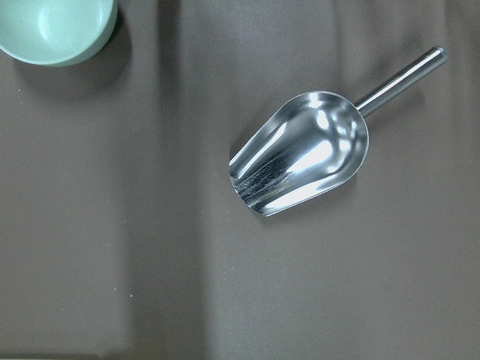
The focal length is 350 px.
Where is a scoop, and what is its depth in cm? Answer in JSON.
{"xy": [304, 154], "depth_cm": 36.0}
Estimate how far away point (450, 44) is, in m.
0.37
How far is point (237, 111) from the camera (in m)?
0.38
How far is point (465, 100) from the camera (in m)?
0.37
